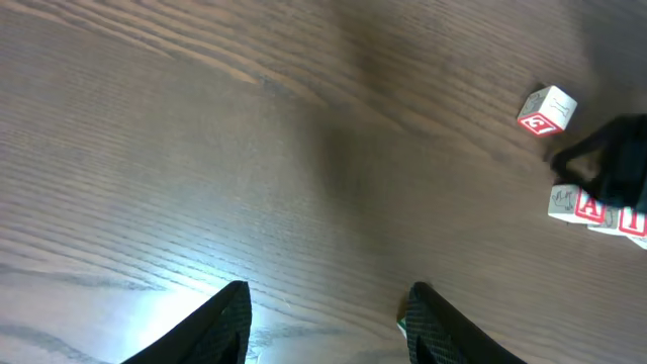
For reaching the cube at (623, 222), does the block at (549, 106) go up or down in the picture?
Down.
Holding the block at (549, 106) in place, does the gripper have to shift left to align with it horizontally?
No.
Give the sideways direction in the photo in which the cube at (623, 222) must be moved to align with the gripper.
Left.
Is advancing the gripper 40 centimetres enough to take its fingertips past the cube at (623, 222)?
Yes.
